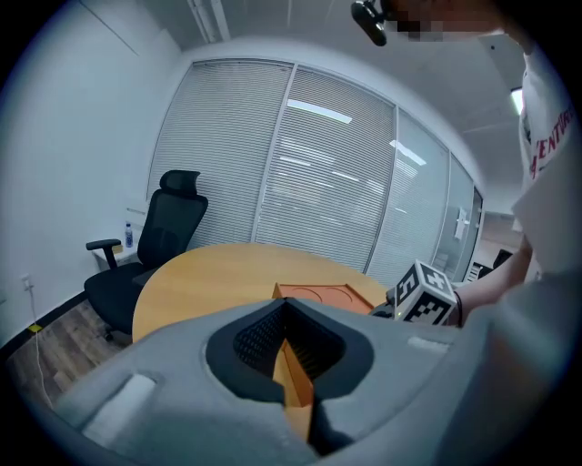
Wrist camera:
Along the camera's viewing axis, point (298, 274) is 0.612 meters out.
From the camera's viewpoint, the farther of the black office chair at (164, 238) and point (331, 235) is point (331, 235).
From the look of it, the box at (318, 294) is 0.352 meters from the camera.
Point (343, 241) appears at a camera distance of 1.162 meters.
Point (335, 217) appears at a camera distance of 1.115 meters.
A straight line from the black office chair at (164, 238) to point (370, 235) would be 1.667 meters long.
The box at (318, 294) and point (235, 208) sit about 0.926 meters from each other.
